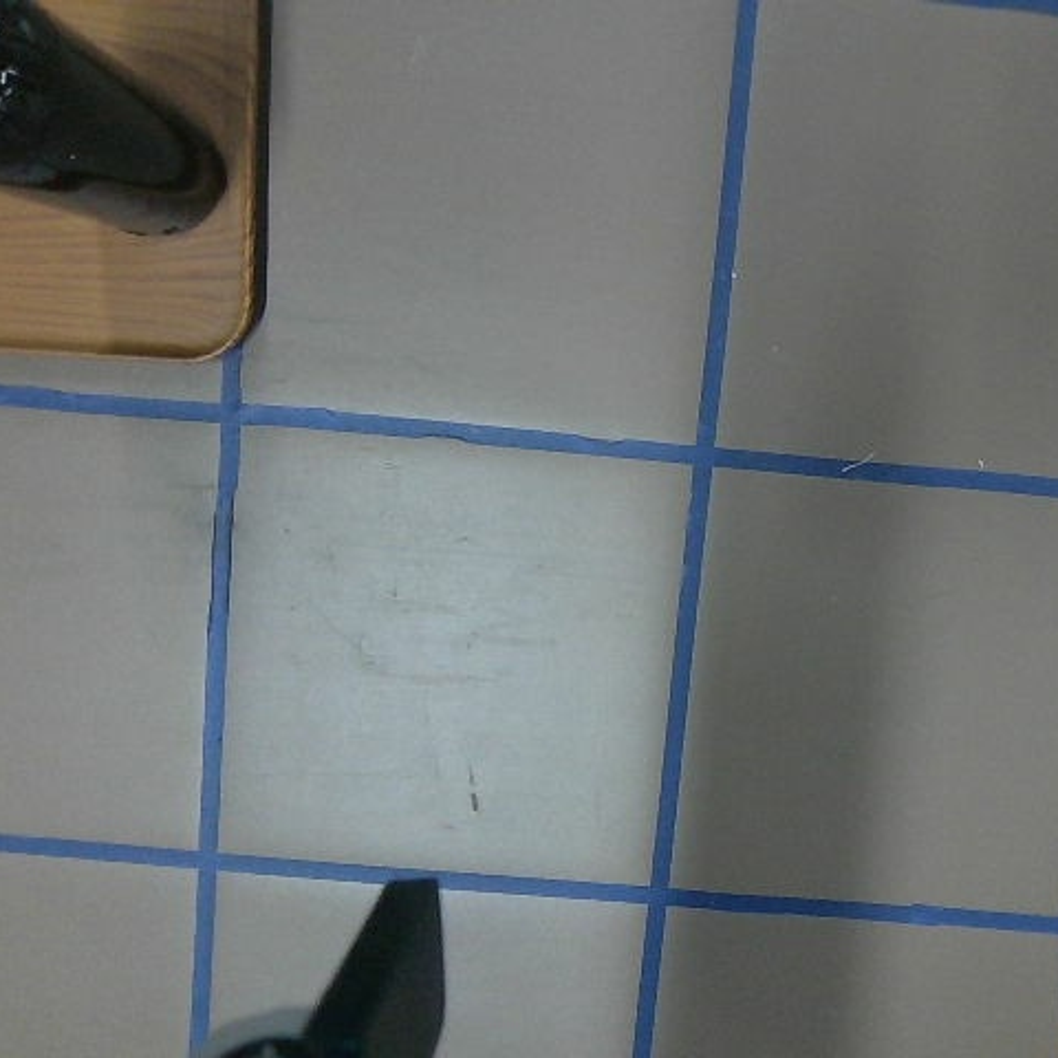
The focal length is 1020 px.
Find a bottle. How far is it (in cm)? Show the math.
Position in the image: (56, 126)
Edge pixels: (56, 204), (102, 59)
Size in the image = √((102 - 56)² + (204 - 59)²) = 152 px
True size ≈ 5.9 cm
Distance = focal length × true size / size in the image = 1020 × 5.9 / 152 = 39.6 cm
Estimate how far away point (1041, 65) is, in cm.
50.8
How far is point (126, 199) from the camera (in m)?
0.437
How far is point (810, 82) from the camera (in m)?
0.506
